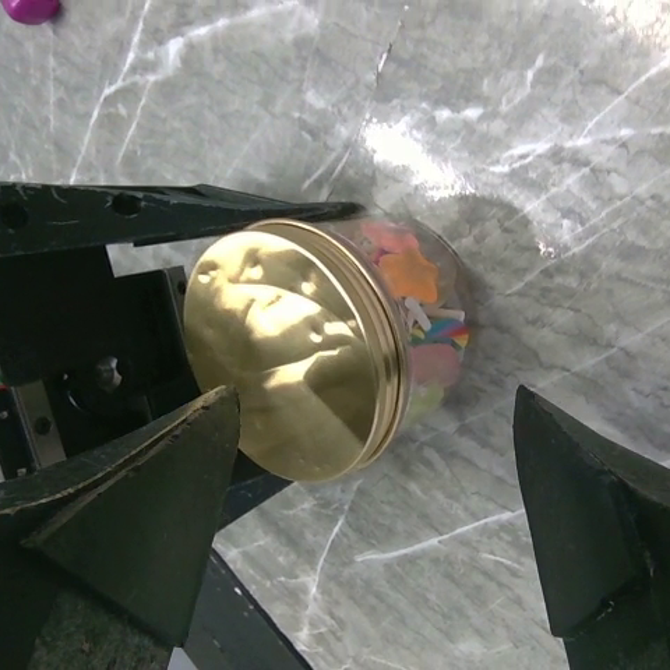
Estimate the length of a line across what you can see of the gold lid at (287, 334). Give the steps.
Physical size ≈ 7.8 cm
Opposite edges: (223, 239), (369, 455)
Size in the image = √((369 − 223)² + (455 − 239)²) = 261 px
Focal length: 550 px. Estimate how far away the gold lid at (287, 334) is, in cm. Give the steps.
Distance from the camera = focal length × physical size / size in the image = 550 × 7.8 / 261 = 16.4 cm
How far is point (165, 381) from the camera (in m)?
0.223
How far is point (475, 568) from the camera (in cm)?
23.3
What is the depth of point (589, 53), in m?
0.157
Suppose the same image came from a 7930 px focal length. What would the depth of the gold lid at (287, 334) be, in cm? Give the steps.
Distance from the camera = focal length × physical size / size in the image = 7930 × 7.8 / 261 = 237.0 cm
